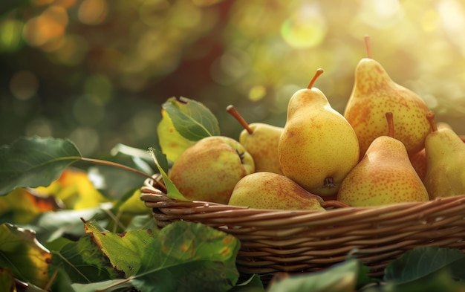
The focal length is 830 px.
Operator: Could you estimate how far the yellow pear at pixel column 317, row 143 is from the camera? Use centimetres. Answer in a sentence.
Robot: The distance from the camera to the yellow pear at pixel column 317, row 143 is 61.7 centimetres.
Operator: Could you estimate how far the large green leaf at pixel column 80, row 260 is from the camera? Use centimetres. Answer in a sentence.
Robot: The distance from the camera to the large green leaf at pixel column 80, row 260 is 62.2 centimetres.
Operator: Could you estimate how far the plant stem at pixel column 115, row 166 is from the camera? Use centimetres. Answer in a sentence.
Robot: The distance from the camera to the plant stem at pixel column 115, row 166 is 69.7 centimetres.
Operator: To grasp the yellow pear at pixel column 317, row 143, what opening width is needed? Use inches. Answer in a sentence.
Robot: The yellow pear at pixel column 317, row 143 measures 2.3 inches across.
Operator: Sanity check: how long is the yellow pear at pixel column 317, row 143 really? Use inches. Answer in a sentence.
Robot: The physical length of the yellow pear at pixel column 317, row 143 comes to roughly 3.8 inches.
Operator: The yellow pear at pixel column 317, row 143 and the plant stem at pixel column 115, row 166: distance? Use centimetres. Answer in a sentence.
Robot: A string stretched from the yellow pear at pixel column 317, row 143 to the plant stem at pixel column 115, row 166 would measure 18.1 centimetres.
